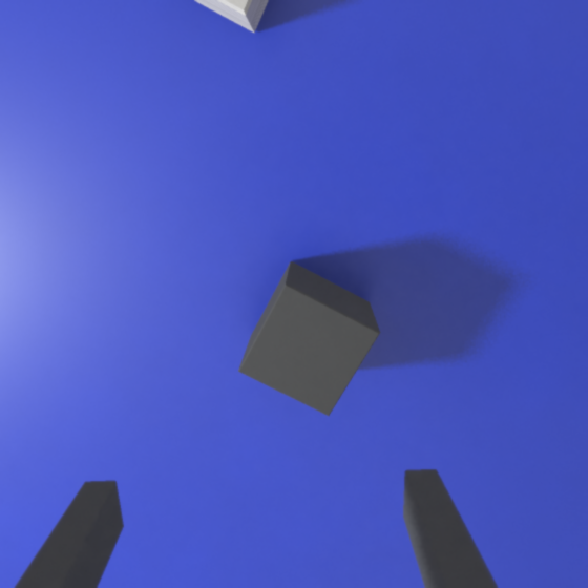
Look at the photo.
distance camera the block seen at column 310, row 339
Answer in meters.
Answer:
0.209 m, roughly.
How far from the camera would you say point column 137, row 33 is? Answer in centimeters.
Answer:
The camera is 22.1 cm from point column 137, row 33.
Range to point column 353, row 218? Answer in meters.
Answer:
Estimated at 0.239 m.
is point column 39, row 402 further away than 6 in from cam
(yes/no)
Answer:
Yes.
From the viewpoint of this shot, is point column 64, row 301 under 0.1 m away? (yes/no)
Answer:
No.
